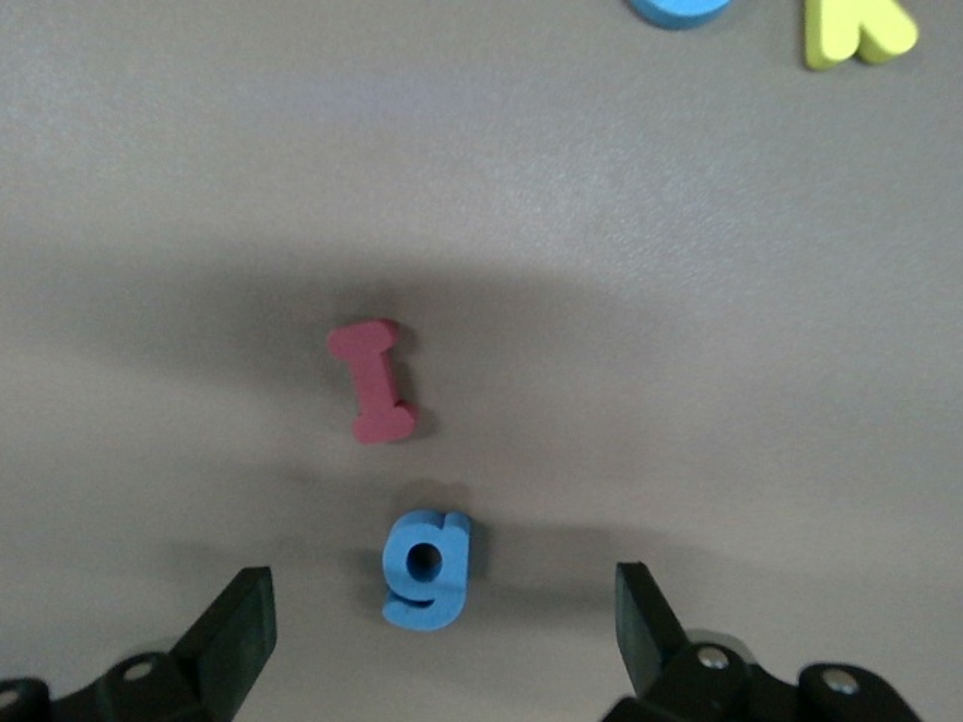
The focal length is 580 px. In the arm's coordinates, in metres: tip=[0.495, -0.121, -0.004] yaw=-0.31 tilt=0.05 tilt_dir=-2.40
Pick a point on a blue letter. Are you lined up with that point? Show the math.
Blue letter: at (426, 548)
Going straight down, the gripper lands at: (446, 575)
Error right in the image ~ -0.006 m
Error up in the image ~ 0.006 m
Image right, in the arm's axes = (cos(yaw), sin(yaw)) = (cos(-0.31), sin(-0.31)) = (0.952, -0.305)
Image up, in the arm's axes = (-sin(yaw), cos(yaw)) = (0.305, 0.952)
Move = error right * image right + error up * image up = -0.006 * (0.952, -0.305) + 0.006 * (0.305, 0.952) = (-0.004, 0.008) m
Goal = tip + move = (0.495, -0.121) + (-0.004, 0.008) = (0.491, -0.113) m
Length of the move = sqrt((-0.004)**2 + 0.008**2) = 0.009 m
Lined up (within 0.02 m)? 0.009 < 0.02, so yes
